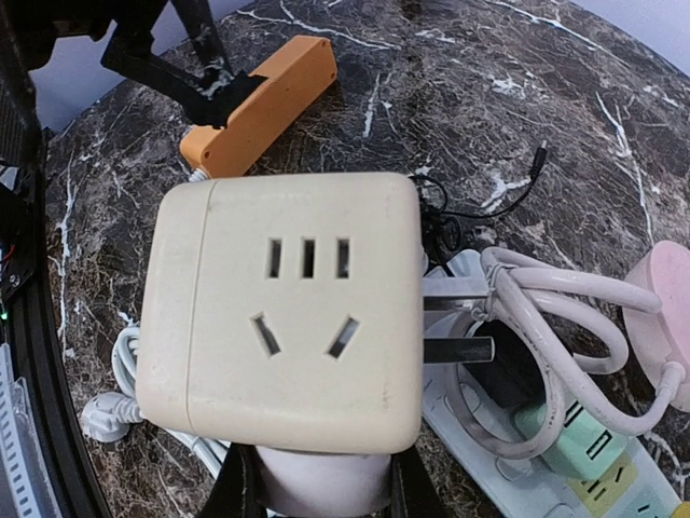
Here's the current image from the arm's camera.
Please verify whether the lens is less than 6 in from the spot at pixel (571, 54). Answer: No
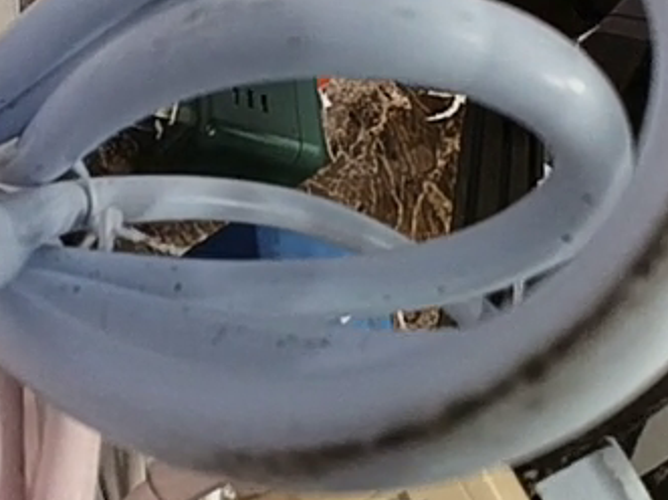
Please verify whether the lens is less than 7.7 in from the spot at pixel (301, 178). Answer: No
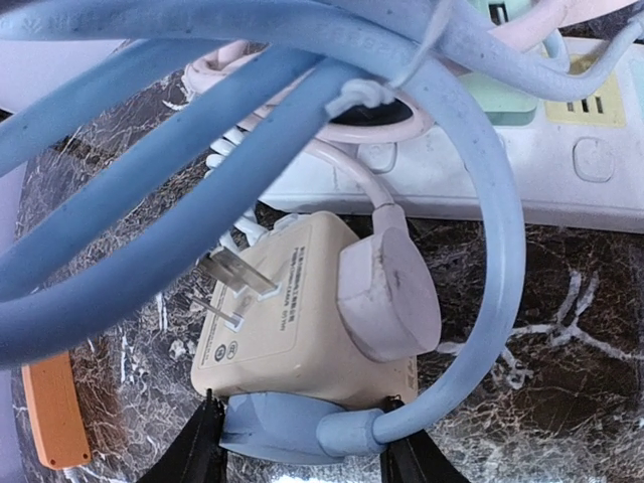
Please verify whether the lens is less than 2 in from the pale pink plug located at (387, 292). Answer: No
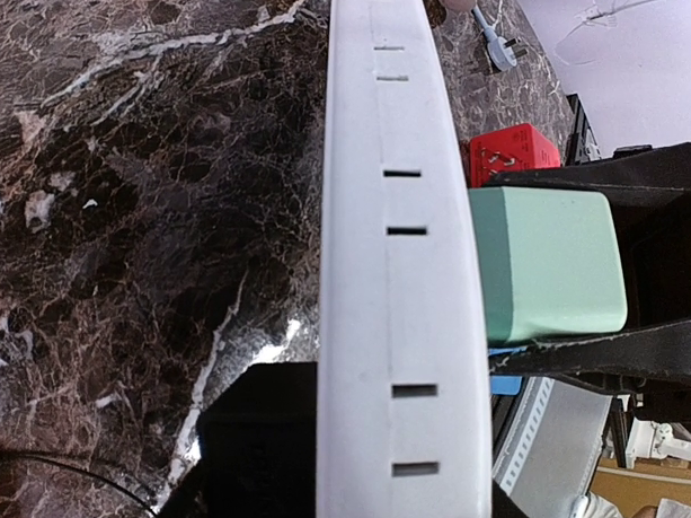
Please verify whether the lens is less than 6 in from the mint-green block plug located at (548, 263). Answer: Yes
